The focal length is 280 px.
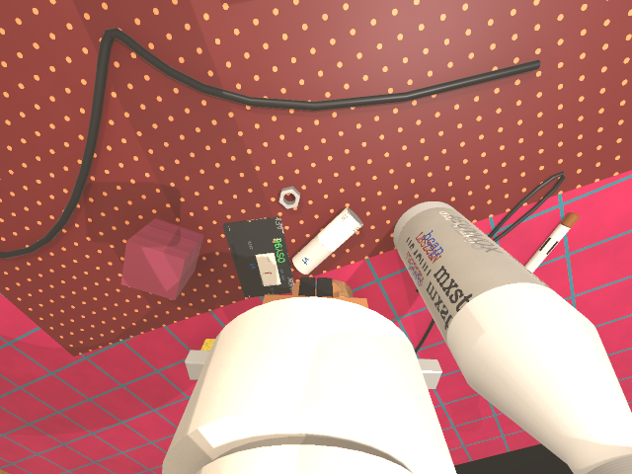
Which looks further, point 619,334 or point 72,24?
point 619,334

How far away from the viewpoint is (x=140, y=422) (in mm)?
396

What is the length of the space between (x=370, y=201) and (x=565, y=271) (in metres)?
0.216

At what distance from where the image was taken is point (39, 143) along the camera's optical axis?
224 mm

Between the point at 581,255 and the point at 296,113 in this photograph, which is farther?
the point at 581,255

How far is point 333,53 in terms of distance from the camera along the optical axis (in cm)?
19.8

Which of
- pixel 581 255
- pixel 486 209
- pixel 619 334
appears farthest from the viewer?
pixel 619 334

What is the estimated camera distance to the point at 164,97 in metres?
0.209

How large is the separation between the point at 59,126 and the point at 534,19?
35.2 centimetres

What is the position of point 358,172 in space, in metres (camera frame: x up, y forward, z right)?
(0.054, 0.236, 0.036)

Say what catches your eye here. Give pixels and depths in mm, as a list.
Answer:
- nut (285,201): 242 mm
- battery (327,241): 243 mm
- cube (161,259): 222 mm
- card (260,256): 272 mm
- pen (552,241): 260 mm
- bottle (517,341): 121 mm

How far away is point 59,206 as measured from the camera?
0.248 metres

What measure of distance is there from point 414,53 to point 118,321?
1.241ft

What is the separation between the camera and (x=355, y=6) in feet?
0.609

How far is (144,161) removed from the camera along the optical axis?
0.756 ft

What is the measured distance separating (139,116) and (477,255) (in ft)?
0.844

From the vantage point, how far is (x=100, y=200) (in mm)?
246

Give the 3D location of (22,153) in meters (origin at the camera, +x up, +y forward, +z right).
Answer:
(0.067, 0.227, -0.237)
